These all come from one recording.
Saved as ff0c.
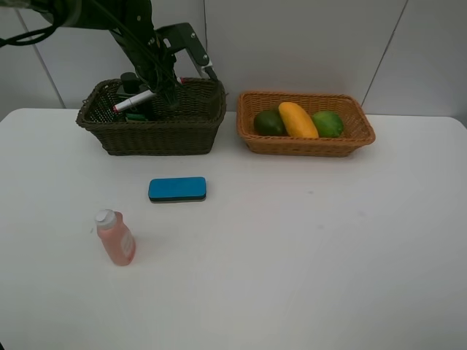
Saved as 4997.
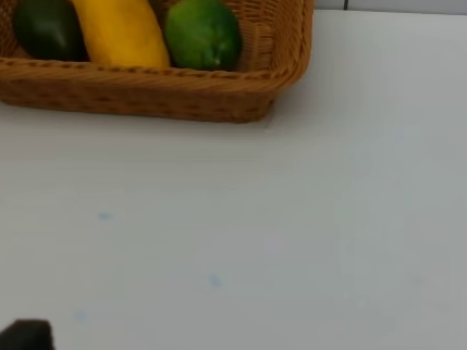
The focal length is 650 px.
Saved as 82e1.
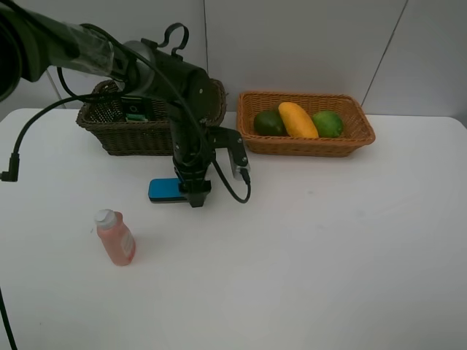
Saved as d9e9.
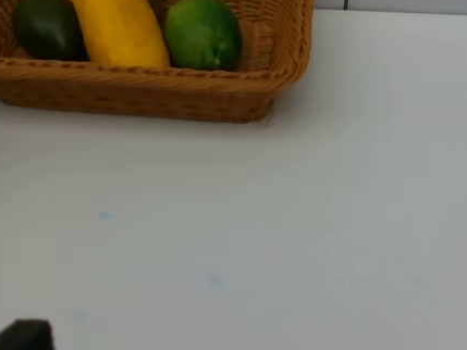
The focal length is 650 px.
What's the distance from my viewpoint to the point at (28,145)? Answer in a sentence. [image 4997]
The camera is 0.531 m from the point at (28,145).
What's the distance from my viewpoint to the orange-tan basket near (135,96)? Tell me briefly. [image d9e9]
Approximately 0.518 m.
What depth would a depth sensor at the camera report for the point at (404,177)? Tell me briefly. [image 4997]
0.499 m from the camera.
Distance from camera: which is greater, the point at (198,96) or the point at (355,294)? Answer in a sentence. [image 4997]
It's the point at (198,96).
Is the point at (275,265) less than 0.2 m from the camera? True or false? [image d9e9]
false
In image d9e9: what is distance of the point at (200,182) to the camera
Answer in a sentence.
It's about 0.500 m away.
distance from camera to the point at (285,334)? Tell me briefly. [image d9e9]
Roughly 0.407 m from the viewpoint.
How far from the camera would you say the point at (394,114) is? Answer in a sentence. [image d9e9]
I'd say 0.549 m.
